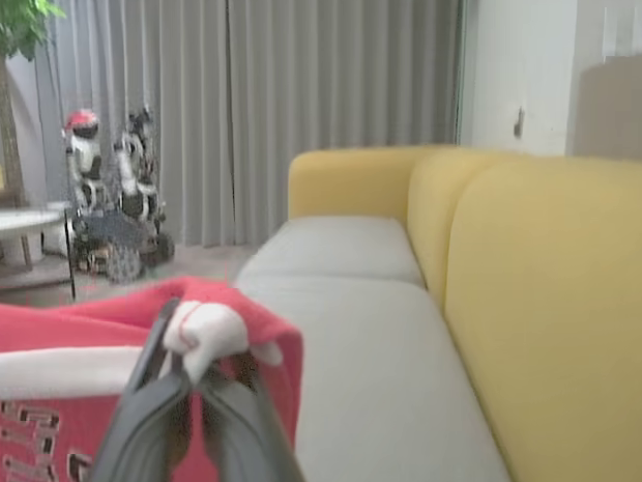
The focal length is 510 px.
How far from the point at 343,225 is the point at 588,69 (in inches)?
44.09

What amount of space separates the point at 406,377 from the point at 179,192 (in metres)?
3.022

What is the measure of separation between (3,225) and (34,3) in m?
1.619

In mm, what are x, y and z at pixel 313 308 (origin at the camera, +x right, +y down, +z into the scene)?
(-19, 155, 1202)

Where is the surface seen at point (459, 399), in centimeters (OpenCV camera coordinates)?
(20.7, 24.5, 84.4)

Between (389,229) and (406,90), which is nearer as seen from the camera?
(389,229)

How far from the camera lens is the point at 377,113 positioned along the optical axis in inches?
135.56

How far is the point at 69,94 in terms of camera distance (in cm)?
353.2

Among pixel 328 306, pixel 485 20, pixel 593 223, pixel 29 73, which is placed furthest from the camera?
pixel 29 73

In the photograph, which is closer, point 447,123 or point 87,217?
point 87,217

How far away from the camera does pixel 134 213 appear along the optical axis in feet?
9.226

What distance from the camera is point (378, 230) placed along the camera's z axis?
229.0 centimetres

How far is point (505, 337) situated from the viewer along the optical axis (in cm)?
80.8

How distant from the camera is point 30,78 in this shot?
3.385m

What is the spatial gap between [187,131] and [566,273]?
10.663 ft

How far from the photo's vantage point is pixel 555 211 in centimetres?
75.1

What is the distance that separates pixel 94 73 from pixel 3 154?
0.907m

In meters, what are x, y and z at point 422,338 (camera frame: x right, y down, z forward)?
(0.194, 0.193, 1.072)

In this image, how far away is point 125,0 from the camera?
11.120ft

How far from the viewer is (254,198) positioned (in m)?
3.596

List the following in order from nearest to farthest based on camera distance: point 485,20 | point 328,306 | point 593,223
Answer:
point 593,223, point 328,306, point 485,20

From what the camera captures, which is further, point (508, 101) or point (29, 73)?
point (29, 73)

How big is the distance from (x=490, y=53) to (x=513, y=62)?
0.426 meters
